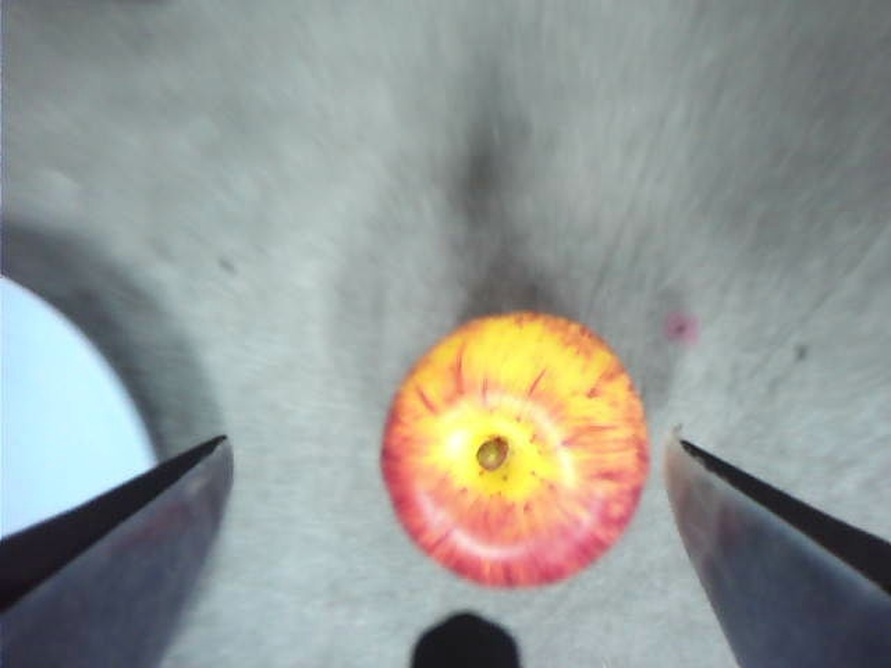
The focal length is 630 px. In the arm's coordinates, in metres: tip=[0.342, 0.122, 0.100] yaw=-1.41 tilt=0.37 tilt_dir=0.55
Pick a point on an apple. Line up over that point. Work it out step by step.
Apple: pixel (515, 455)
Spot straight below the gripper: (470, 431)
Gap right in the picture ≈ 0.012 m
Gap up in the picture ≈ -0.006 m
Picture right, in the arm's axes = (cos(yaw), sin(yaw)) = (cos(-1.41), sin(-1.41)) = (0.160, -0.987)
Picture up, in the arm's axes = (-sin(yaw), cos(yaw)) = (0.987, 0.160)
Move = gap right × picture right + gap up × picture up = 0.012 × (0.160, -0.987) + (-0.006) × (0.987, 0.160) = (-0.004, -0.013) m
New position = tip + move = (0.342, 0.122) + (-0.004, -0.013) = (0.338, 0.109) m
Length of the move = √((-0.004)² + (-0.013)²) = 0.014 m
Lined up to begin with (within 0.02 m)? 0.014 < 0.02, so yes
